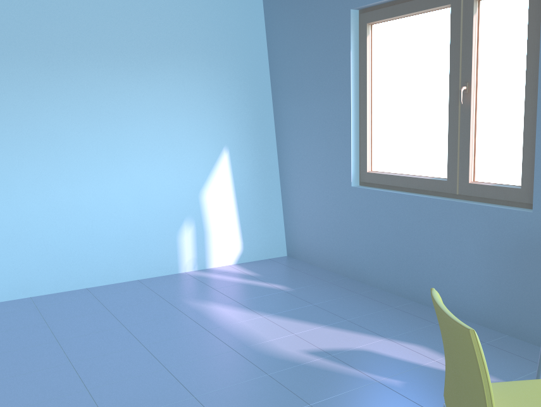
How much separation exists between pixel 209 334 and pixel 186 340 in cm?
14

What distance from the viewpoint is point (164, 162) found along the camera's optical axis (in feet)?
14.7

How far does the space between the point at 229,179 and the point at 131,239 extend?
38.0 inches

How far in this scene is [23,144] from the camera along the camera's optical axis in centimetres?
394

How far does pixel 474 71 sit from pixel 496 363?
161 cm

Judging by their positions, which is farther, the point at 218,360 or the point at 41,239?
the point at 41,239

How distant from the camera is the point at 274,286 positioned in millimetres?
4143

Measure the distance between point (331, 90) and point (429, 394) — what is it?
96.8 inches

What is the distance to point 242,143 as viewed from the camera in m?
4.83

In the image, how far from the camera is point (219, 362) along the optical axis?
2894 mm

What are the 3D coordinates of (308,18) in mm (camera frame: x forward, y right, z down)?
(4412, 299, -1457)

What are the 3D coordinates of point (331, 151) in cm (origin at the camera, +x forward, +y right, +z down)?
(433, 47, -40)

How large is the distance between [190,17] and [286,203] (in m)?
1.76

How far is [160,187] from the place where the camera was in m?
4.45

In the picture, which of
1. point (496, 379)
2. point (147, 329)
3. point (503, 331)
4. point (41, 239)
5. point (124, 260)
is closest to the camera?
point (496, 379)

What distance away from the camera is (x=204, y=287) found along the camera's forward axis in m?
4.18

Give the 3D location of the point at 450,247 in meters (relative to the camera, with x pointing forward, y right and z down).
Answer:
(3.41, 1.10, 0.27)

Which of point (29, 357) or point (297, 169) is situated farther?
point (297, 169)

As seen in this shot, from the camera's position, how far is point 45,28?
4032 mm

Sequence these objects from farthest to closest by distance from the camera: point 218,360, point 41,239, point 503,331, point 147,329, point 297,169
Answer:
point 297,169
point 41,239
point 147,329
point 503,331
point 218,360

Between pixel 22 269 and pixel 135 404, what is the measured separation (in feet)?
6.44

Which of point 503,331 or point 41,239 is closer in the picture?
point 503,331

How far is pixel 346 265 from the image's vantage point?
170 inches
